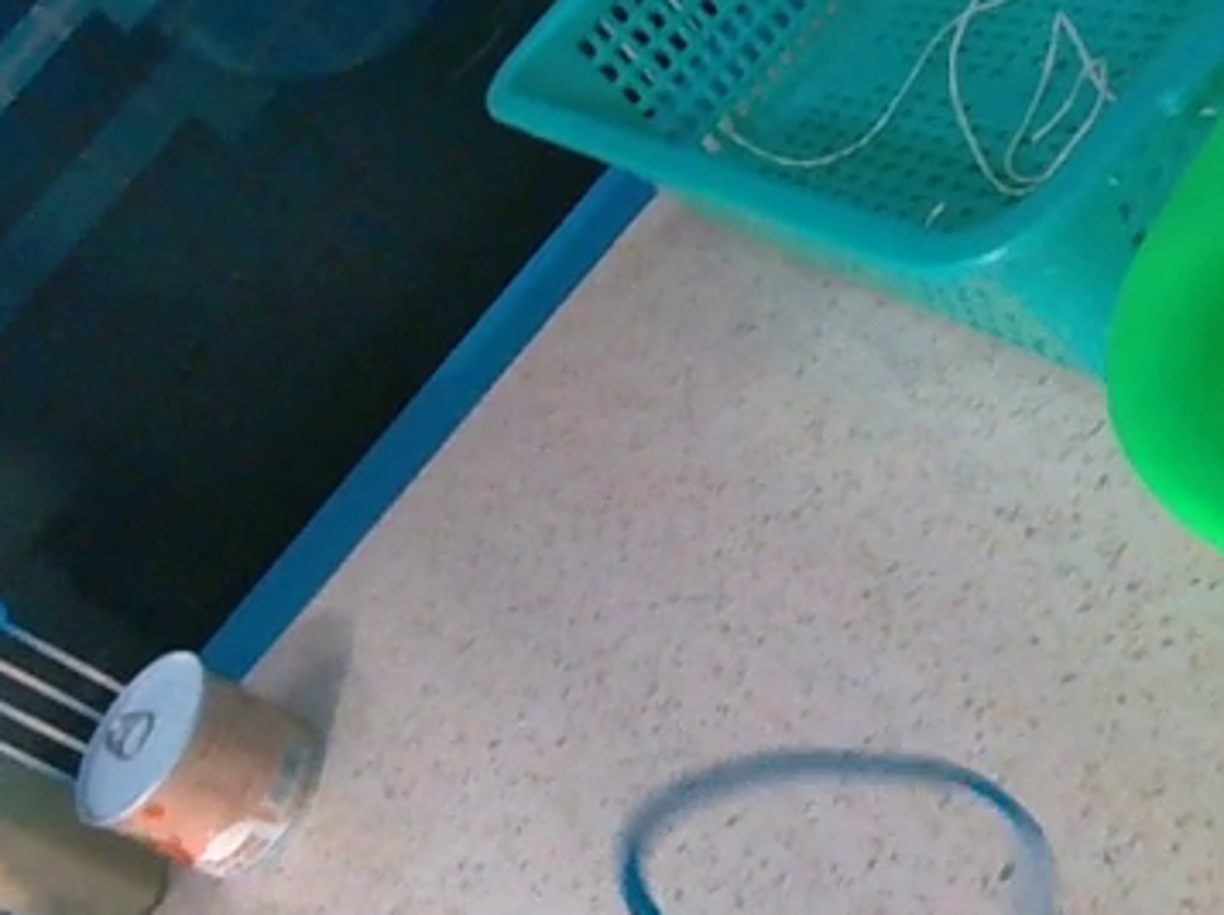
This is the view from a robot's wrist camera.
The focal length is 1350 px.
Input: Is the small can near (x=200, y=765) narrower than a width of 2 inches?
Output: no
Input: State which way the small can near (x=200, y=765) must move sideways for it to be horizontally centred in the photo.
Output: right
